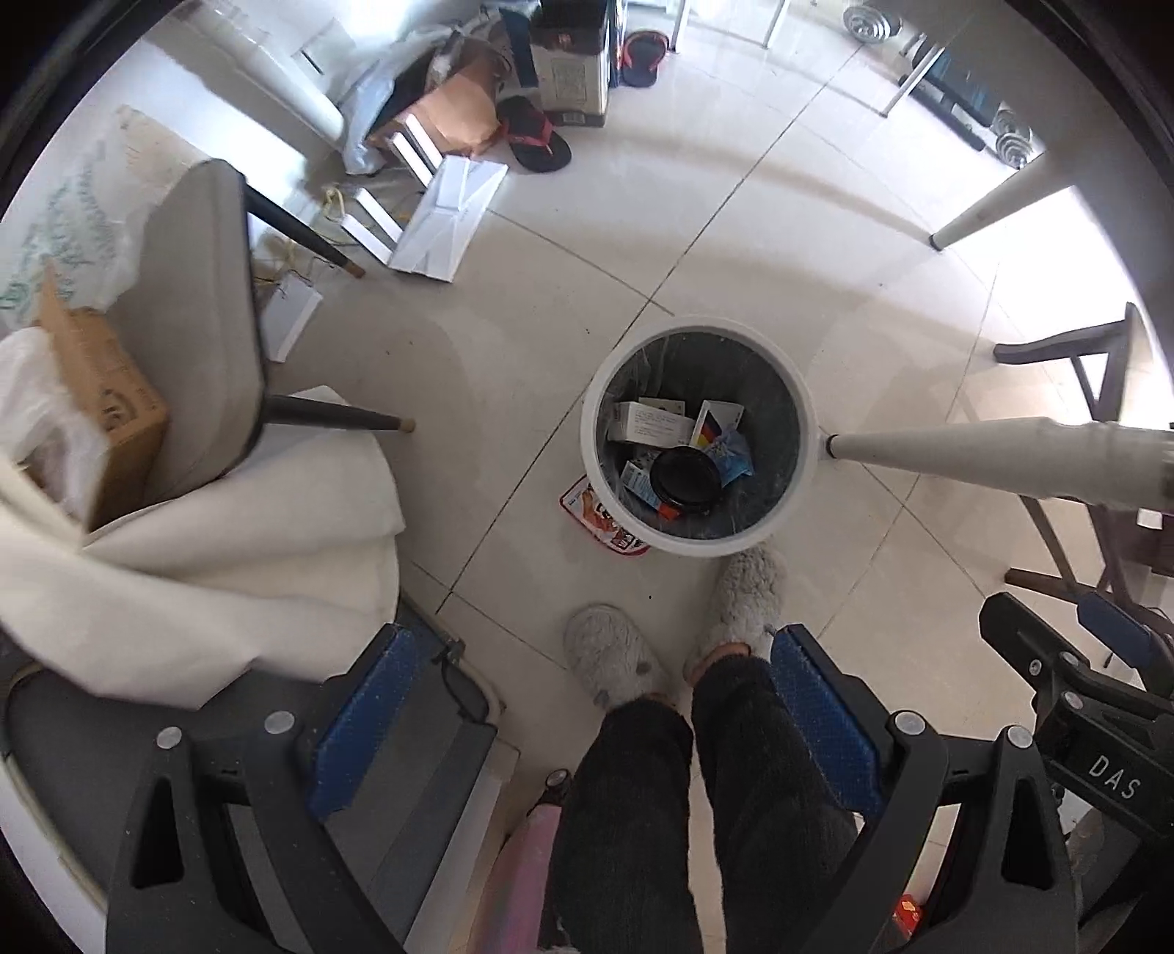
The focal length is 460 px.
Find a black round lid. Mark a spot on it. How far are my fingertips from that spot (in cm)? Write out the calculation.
Where the fingertips would meet: at (591, 622), depth ≈ 13.1 cm
Black round lid: at (682, 475), depth ≈ 53.2 cm
Forward = object depth - fingertip depth = 53.2 - 13.1 = 40.1 cm
Right of the fingertips ≈ 10.7 cm
Down from the fingertips ≈ -6.8 cm
Total distance = √(forward² + right² + down²) = √(40.1² + 10.7² + (-6.8)²) = 42.1 cm
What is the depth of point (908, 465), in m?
0.477
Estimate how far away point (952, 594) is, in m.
0.715
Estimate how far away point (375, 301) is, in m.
0.693
